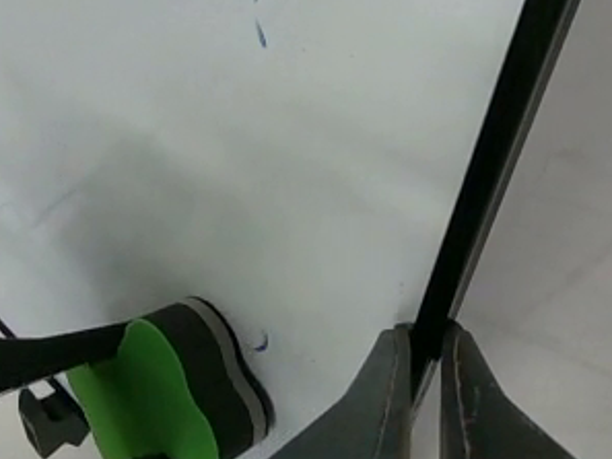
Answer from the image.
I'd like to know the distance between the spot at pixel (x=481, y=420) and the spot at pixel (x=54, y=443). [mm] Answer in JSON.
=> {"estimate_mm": 296}
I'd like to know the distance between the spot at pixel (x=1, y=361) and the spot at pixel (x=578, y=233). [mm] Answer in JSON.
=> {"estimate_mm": 167}
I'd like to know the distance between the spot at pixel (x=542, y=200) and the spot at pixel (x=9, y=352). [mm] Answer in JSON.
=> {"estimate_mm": 162}
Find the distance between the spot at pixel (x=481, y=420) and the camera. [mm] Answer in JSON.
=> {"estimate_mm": 96}
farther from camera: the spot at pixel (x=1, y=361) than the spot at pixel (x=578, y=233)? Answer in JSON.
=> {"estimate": false}
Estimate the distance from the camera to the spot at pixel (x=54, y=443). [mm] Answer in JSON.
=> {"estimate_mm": 356}
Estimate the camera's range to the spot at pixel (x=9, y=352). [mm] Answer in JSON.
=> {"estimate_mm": 190}
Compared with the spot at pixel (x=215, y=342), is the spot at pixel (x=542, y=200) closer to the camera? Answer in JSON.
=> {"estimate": false}
